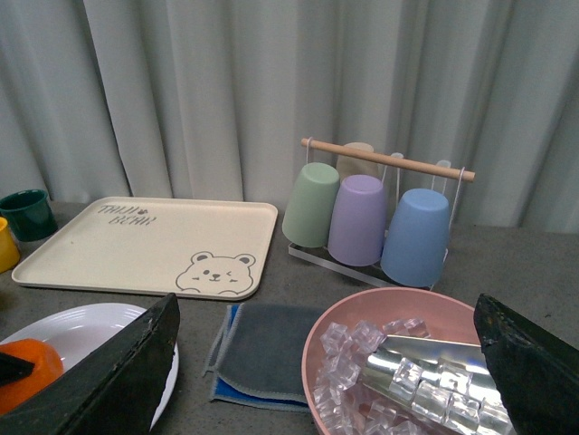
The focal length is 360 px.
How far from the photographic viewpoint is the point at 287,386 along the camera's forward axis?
374 millimetres

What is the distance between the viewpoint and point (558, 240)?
630 mm

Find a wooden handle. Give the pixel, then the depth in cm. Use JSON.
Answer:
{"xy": [389, 159], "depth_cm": 50.9}

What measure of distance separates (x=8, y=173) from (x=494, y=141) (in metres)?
0.94

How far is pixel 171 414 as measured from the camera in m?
0.36

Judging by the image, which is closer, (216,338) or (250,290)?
(216,338)

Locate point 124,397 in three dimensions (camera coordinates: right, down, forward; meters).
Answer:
(-0.034, 0.035, 0.072)

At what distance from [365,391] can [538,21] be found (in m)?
0.58

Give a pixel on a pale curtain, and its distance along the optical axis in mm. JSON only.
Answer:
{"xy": [180, 91], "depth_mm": 593}

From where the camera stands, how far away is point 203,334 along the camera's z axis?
1.487ft

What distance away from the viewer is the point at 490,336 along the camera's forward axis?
8.2cm

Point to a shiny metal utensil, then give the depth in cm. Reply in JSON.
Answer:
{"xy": [425, 362], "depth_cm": 31.2}

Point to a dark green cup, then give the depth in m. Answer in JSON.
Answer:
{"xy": [26, 213], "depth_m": 0.615}

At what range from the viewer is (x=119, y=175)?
717 mm

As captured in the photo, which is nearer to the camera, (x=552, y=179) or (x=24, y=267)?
(x=24, y=267)

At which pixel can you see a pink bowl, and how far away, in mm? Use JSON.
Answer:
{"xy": [317, 348], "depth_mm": 333}

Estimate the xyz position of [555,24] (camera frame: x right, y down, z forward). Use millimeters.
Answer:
(386, -285, 519)

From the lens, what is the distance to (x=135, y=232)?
653mm

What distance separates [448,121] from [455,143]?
0.04 metres

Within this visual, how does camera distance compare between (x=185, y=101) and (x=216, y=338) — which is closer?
(x=216, y=338)

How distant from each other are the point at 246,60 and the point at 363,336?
1.521ft

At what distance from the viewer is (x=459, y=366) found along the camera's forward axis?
0.288ft
